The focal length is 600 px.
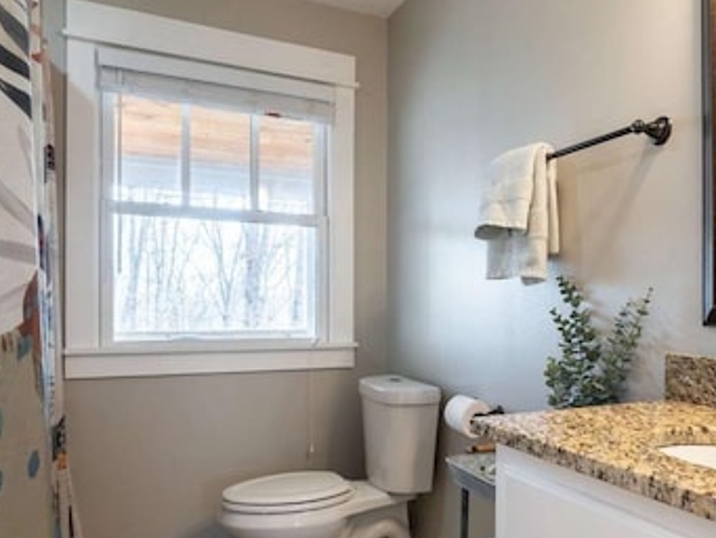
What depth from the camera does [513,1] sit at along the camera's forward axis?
1890 mm

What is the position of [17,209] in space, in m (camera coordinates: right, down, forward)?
(-0.87, -0.15, 1.72)

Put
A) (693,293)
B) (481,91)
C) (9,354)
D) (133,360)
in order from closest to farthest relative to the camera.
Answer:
1. (693,293)
2. (9,354)
3. (481,91)
4. (133,360)

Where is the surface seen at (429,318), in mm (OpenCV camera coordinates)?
(297, 200, 2362)

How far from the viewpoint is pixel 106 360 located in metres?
2.38

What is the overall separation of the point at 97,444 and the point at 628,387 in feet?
6.37

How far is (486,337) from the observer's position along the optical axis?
196 centimetres

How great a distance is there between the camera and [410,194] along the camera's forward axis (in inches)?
100

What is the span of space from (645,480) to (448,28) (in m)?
1.98

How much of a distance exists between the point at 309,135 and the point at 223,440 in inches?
53.2

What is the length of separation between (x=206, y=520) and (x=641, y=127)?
7.09ft

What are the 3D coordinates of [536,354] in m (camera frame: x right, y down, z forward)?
(0.53, 0.25, 1.69)

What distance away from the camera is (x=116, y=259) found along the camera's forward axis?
2458 millimetres

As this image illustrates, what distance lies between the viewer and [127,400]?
94.7 inches

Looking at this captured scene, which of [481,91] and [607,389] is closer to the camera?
[607,389]

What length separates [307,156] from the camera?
2.73m

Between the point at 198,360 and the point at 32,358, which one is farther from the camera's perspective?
the point at 198,360

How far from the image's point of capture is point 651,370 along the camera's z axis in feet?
4.22

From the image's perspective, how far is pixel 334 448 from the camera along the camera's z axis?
8.61 ft

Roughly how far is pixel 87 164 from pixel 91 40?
0.46 meters

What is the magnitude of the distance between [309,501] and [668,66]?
1.70m

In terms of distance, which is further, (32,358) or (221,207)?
(221,207)

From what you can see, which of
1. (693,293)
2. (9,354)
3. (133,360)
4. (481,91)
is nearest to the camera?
(693,293)
